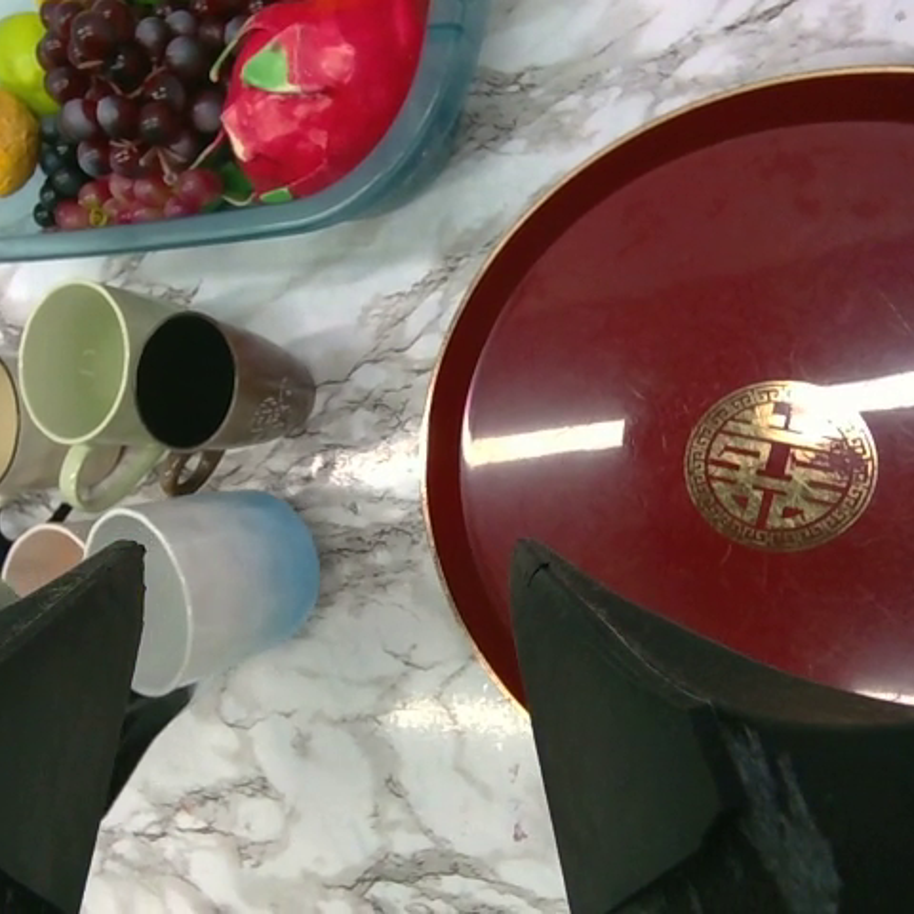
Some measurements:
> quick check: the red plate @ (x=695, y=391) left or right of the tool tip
Right, I think.
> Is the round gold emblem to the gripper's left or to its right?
The round gold emblem? right.
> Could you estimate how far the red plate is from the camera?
Approximately 32.2 centimeters.
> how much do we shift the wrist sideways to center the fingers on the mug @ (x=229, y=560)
For the mug @ (x=229, y=560): 5.0 centimeters left.
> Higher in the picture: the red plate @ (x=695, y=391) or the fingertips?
The red plate @ (x=695, y=391) is higher in the picture.
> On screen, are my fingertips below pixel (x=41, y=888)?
No.
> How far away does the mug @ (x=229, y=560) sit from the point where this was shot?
The depth is 33.6 centimeters.
